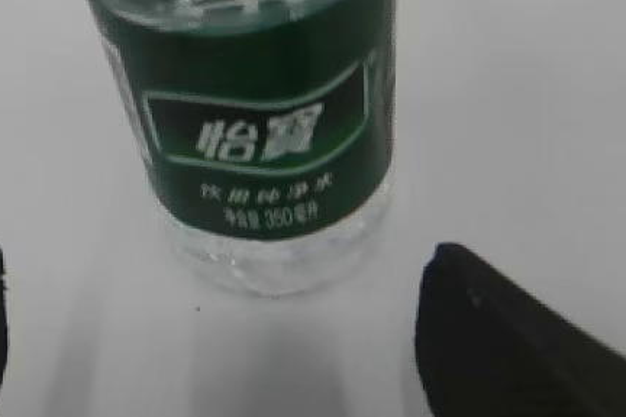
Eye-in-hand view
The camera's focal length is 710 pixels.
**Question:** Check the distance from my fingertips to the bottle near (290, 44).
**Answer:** 0.04 m

